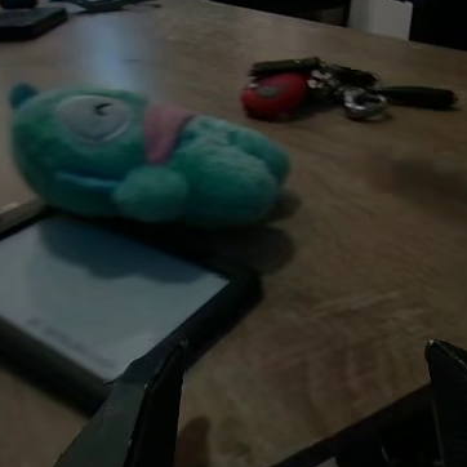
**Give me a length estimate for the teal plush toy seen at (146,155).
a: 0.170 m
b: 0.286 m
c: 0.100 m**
c: 0.100 m

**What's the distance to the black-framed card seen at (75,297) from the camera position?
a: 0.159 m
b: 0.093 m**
a: 0.159 m

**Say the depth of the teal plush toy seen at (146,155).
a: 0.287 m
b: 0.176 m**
b: 0.176 m

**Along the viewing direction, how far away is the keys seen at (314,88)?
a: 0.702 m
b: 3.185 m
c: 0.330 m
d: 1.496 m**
c: 0.330 m

